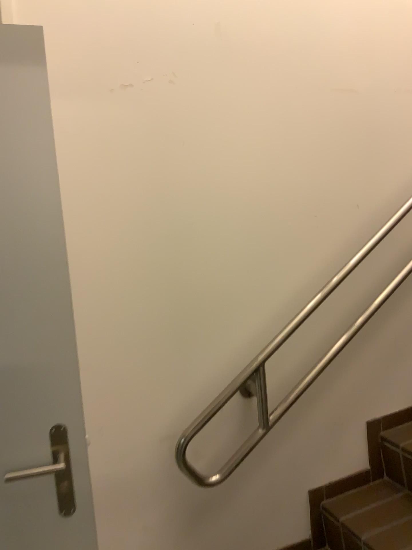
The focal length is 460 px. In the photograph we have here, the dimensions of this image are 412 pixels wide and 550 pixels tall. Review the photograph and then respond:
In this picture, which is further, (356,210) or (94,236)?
(356,210)

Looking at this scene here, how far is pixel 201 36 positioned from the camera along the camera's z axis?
135cm

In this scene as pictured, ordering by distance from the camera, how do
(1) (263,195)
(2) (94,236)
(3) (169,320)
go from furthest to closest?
1. (1) (263,195)
2. (3) (169,320)
3. (2) (94,236)

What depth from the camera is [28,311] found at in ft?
3.47

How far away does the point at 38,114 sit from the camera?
3.38 feet

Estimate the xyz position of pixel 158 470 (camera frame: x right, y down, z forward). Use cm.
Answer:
(-14, 61, 138)

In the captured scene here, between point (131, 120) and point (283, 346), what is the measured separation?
0.85 meters

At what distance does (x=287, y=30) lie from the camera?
1.47m

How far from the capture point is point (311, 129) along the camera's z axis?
1.52 m

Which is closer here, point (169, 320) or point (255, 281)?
point (169, 320)

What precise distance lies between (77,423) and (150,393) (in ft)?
0.94

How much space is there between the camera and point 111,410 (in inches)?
51.8

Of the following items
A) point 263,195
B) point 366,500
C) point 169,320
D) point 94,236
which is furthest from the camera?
point 366,500

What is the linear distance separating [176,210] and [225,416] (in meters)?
0.67

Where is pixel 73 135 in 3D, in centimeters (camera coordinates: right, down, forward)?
(-35, -36, 122)

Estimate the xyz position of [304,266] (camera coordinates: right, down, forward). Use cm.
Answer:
(34, -1, 155)

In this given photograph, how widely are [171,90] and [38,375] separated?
33.7 inches

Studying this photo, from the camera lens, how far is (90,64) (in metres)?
1.23

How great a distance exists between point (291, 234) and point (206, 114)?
18.6 inches

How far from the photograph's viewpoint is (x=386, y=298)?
1.67 meters

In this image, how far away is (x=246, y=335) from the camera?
1.47 metres

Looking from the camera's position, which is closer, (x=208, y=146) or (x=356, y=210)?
(x=208, y=146)

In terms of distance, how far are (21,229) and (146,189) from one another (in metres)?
0.39
